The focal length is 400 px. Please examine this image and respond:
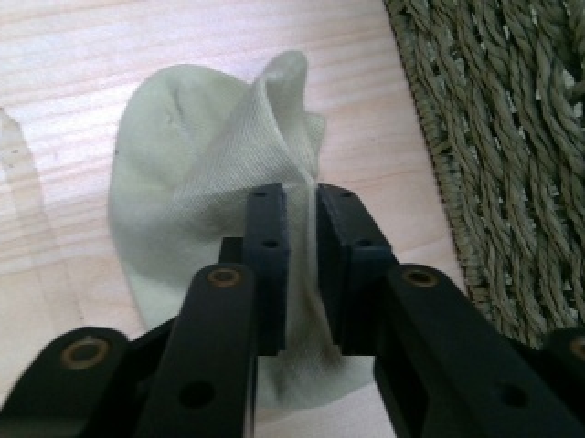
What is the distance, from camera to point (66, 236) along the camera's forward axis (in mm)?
131

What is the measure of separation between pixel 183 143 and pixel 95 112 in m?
0.035

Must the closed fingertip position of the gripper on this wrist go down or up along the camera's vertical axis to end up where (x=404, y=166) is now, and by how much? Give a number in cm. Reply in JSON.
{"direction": "up", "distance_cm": 2.8}

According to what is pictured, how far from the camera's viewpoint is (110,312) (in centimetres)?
13.2

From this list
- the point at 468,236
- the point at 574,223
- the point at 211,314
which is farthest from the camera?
the point at 468,236

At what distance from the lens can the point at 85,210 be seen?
132 millimetres

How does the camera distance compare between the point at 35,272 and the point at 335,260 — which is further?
the point at 35,272

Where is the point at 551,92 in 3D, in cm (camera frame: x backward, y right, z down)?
(-10.4, 6.6, -3.2)

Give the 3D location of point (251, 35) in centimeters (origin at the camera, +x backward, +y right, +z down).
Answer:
(-14.8, -1.6, -6.9)

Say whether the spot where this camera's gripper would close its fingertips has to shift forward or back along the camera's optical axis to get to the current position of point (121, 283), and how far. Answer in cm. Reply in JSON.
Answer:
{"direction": "forward", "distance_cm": 1.8}

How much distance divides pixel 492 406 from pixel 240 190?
7.8cm

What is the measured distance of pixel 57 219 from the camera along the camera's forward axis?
130 millimetres

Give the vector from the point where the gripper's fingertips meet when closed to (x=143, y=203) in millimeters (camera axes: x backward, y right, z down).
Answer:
(-4, -49, -12)

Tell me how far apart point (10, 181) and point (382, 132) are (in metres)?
0.135

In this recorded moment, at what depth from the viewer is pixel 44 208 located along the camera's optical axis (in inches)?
5.11

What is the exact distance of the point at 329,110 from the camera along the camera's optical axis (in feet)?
0.499

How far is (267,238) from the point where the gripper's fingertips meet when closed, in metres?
0.034

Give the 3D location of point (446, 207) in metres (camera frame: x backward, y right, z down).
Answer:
(-0.157, 0.060, -0.005)

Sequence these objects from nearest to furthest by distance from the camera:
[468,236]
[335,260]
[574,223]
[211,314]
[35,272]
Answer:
[211,314]
[335,260]
[574,223]
[35,272]
[468,236]

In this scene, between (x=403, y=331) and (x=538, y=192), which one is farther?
(x=538, y=192)

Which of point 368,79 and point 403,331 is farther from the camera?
point 368,79

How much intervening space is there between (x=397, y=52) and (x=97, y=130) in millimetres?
118

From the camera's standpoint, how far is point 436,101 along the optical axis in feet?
0.478

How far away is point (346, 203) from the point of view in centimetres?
10.0

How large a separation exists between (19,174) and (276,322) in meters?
0.108

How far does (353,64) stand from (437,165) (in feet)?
0.166

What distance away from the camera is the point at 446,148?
0.147 metres
